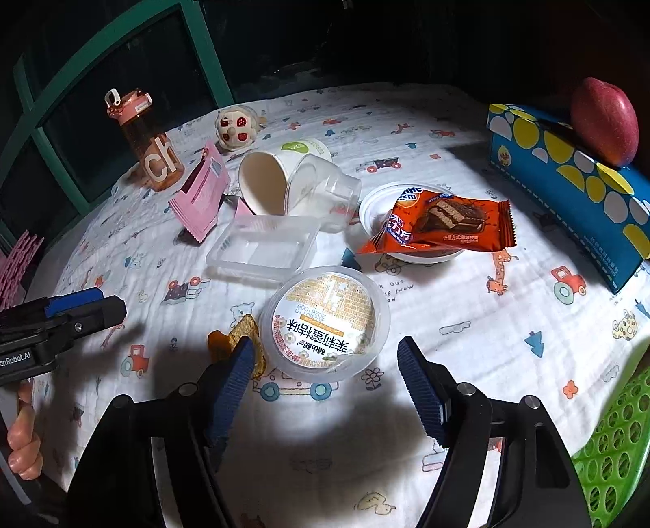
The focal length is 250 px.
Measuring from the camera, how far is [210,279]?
0.213 meters

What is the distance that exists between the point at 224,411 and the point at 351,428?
0.076m

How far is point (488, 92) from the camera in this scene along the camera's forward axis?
16.08 inches

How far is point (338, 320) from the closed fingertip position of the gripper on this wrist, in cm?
1.4

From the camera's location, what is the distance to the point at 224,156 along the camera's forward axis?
40.1cm

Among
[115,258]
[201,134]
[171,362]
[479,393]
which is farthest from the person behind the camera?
[201,134]

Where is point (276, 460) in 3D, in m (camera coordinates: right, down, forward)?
(-0.027, 0.104, 0.111)

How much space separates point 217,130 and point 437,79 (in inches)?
24.43

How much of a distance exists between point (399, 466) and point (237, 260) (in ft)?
0.657

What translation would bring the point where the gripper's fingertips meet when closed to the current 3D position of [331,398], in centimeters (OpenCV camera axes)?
(0.3, 3.4, 0.2)

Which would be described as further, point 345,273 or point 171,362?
point 171,362

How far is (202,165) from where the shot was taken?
22.6cm

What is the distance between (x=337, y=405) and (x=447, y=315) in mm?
89

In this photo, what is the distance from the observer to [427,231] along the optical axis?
14.2 cm

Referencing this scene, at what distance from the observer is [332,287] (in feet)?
0.459

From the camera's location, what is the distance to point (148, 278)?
0.775 ft

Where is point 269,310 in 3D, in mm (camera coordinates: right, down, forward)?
(-31, 20, 139)

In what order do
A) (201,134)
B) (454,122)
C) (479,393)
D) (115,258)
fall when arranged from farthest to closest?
(201,134) > (454,122) > (115,258) > (479,393)

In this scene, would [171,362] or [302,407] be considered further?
[171,362]

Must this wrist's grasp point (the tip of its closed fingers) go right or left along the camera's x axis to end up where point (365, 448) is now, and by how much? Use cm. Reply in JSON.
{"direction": "right", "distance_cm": 2.0}

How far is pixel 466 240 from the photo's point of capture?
120 millimetres

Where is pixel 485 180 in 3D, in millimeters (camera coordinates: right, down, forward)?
(180, -107, 223)

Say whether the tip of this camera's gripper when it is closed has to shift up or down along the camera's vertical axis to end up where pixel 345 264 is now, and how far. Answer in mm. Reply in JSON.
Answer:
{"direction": "up", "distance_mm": 46}

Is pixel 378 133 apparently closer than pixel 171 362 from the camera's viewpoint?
No

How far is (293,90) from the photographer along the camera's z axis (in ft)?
1.671

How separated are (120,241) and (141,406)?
393 mm

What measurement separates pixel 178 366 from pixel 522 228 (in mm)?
319
